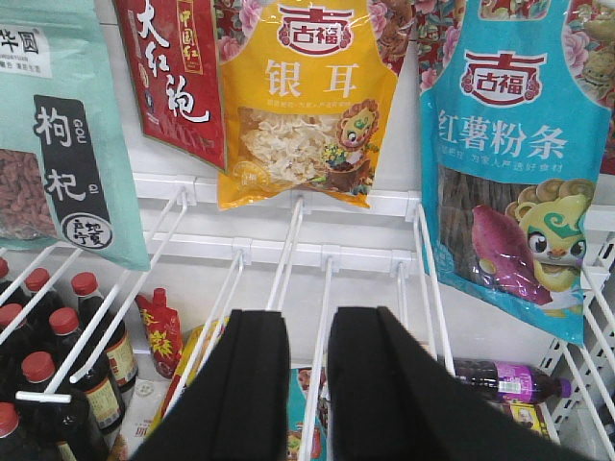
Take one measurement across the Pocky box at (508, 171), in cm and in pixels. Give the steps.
True size ~ 17.1 cm
Opposite edges: (424, 171), (598, 171)
Apparent size = 598 - 424 = 174 px
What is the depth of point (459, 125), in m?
0.46
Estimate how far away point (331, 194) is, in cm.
55.8
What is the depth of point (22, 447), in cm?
51.4
